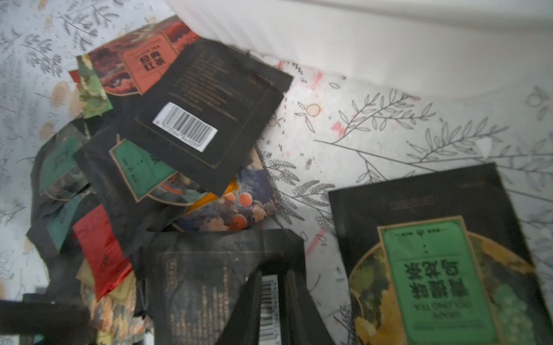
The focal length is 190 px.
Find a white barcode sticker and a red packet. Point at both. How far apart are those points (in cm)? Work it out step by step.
White barcode sticker: pixel (173, 119), depth ≈ 11.6 cm
Red packet: pixel (110, 265), depth ≈ 12.7 cm
Offset across the image ≈ 9.9 cm
Depth offset = 12.7 - 11.6 = 1.1 cm
Distance = sqrt(offset across the image^2 + depth offset^2) = sqrt(9.9^2 + 1.1^2) = 10.0 cm
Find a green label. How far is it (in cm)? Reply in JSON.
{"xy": [444, 306], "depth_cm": 8.7}
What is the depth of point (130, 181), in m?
0.116
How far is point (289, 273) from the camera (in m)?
0.095
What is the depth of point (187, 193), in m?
0.114
